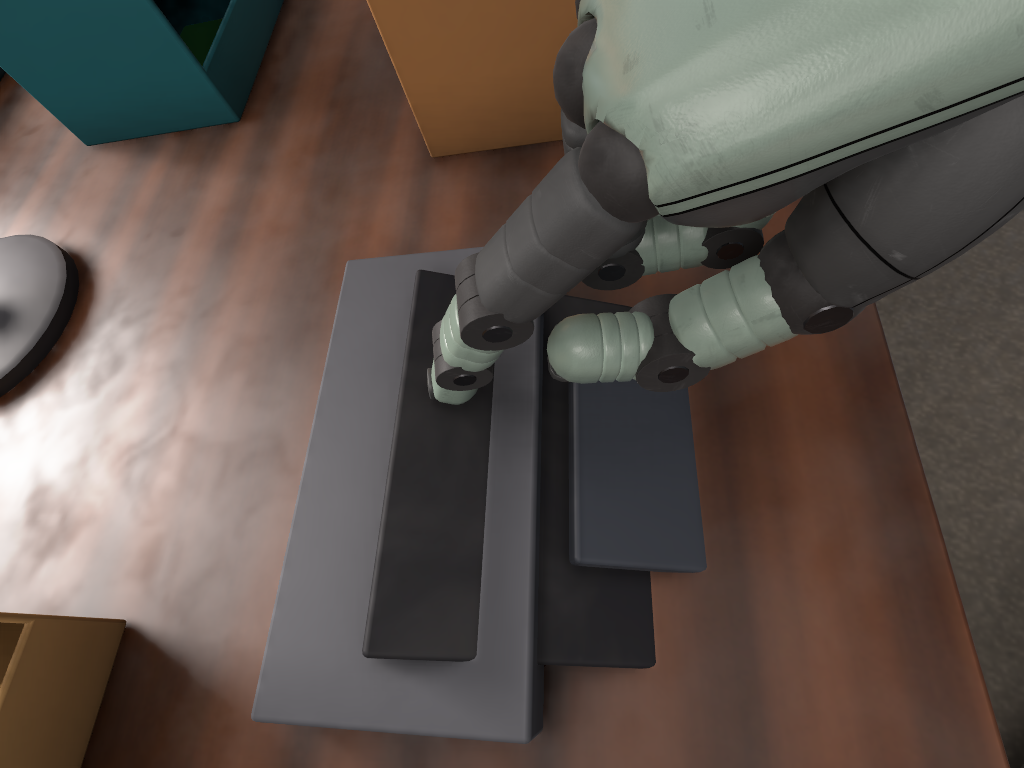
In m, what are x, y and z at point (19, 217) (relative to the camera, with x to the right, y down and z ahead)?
(-0.320, -0.108, 0.357)

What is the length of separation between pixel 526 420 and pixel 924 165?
0.131 meters

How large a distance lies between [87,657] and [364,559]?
116 millimetres

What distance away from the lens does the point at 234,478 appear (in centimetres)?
23.9

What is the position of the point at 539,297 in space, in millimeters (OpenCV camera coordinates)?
(7, -21, 132)

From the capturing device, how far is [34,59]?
1.046ft

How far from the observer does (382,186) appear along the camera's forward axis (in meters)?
0.301

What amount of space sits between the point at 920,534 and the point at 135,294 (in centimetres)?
37.6

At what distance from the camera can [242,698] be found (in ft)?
0.653

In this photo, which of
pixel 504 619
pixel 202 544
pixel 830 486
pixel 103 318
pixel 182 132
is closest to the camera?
pixel 504 619

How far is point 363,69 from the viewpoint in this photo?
1.152 feet

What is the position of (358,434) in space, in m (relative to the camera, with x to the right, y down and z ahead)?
(-0.058, 0.019, 0.208)

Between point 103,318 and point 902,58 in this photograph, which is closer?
point 902,58

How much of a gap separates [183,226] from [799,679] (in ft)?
1.204

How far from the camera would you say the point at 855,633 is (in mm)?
171

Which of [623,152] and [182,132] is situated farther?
[182,132]

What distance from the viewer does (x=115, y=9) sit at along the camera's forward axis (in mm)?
291

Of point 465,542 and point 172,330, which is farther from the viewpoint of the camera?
point 172,330

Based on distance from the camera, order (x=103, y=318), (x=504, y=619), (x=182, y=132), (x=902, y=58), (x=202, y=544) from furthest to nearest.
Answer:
(x=182, y=132) → (x=103, y=318) → (x=202, y=544) → (x=504, y=619) → (x=902, y=58)

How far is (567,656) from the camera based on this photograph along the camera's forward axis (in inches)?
6.79

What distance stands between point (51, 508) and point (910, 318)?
120.1 cm

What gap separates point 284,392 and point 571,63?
0.643ft

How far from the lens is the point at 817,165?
0.096 m
